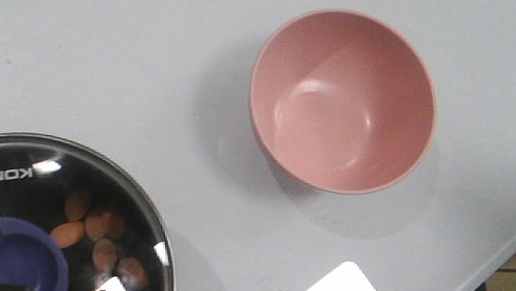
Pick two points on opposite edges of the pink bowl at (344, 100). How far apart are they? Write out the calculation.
Actual size ≈ 13.3 cm
Opposite edges: (342, 11), (342, 192)
Size in the image = 192 - 11 = 181 px
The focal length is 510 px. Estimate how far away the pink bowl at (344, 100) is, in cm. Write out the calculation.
Distance = focal length × actual size / size in the image = 510 × 13.3 / 181 = 37.5 cm
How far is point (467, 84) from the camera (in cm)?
43.5
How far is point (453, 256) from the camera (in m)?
0.406
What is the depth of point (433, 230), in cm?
40.8
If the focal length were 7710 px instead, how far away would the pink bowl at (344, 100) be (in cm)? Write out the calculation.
Distance = focal length × actual size / size in the image = 7710 × 13.3 / 181 = 566.5 cm
